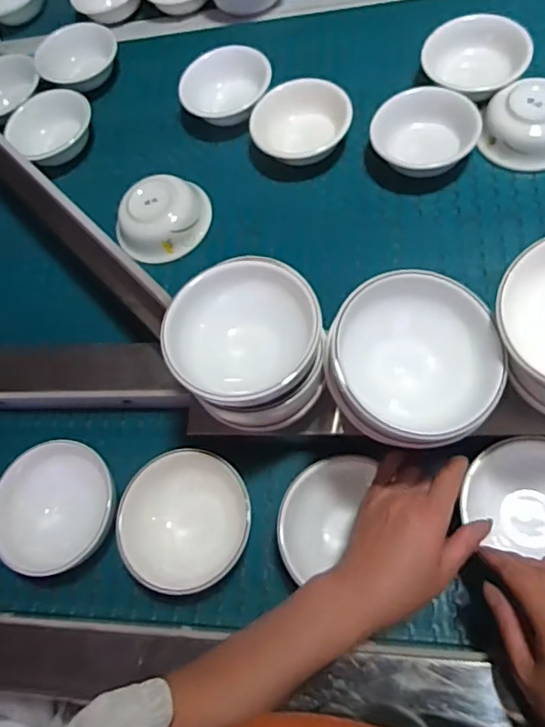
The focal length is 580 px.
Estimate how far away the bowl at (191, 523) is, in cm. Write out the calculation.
Edges: (183, 448), (183, 597)
Physical span ≈ 13.1 cm
Apparent span = 597 − 448 = 149 px
Distance from the camera = focal length × physical span / apparent span = 580 × 13.1 / 149 = 51.0 cm
